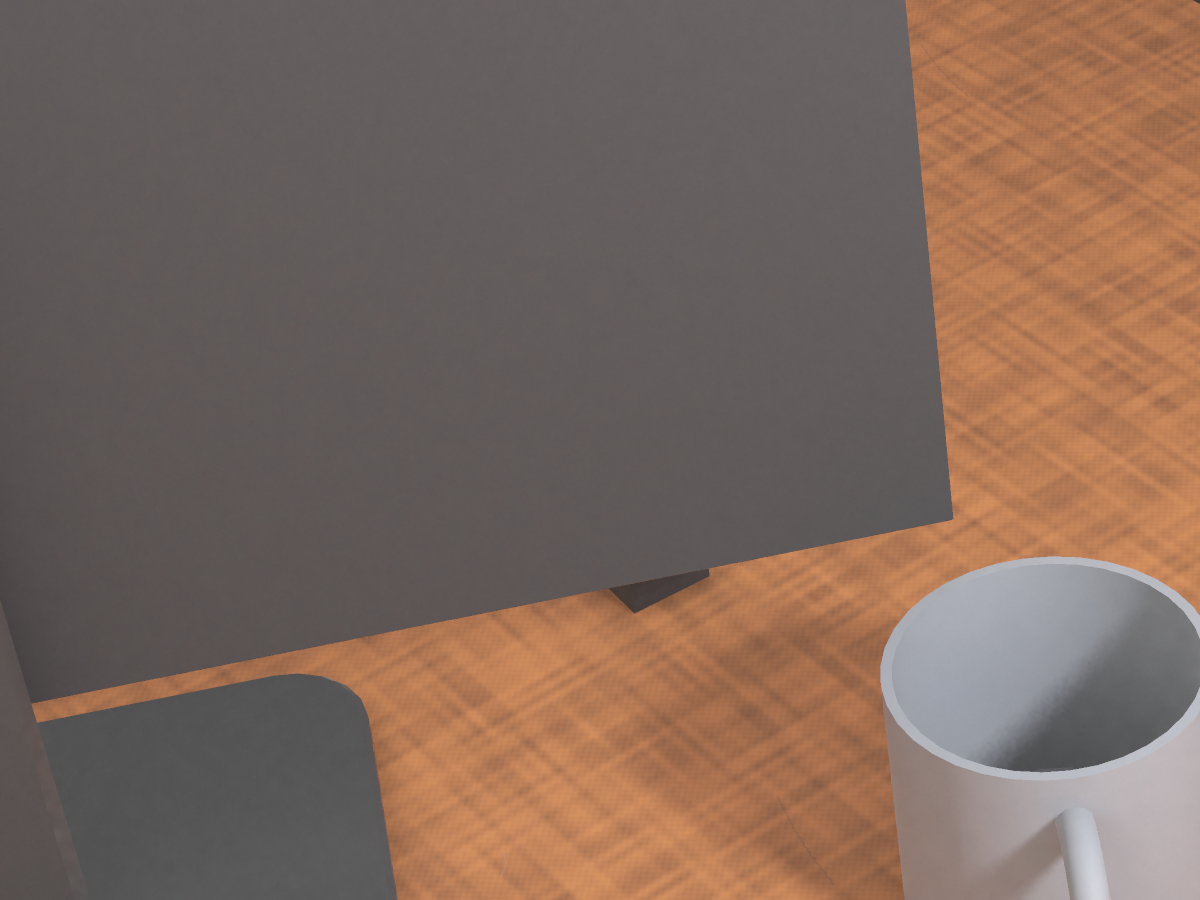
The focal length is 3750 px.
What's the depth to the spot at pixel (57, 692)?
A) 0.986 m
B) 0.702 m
A
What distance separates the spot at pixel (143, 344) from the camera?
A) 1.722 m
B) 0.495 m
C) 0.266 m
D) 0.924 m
D
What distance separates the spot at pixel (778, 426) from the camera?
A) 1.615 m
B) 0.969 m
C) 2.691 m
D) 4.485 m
B
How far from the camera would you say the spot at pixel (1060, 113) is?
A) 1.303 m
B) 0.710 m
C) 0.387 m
A
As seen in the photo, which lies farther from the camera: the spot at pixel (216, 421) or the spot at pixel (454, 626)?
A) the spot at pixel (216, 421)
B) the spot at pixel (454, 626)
B
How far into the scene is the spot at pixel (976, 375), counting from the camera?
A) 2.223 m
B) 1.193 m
B
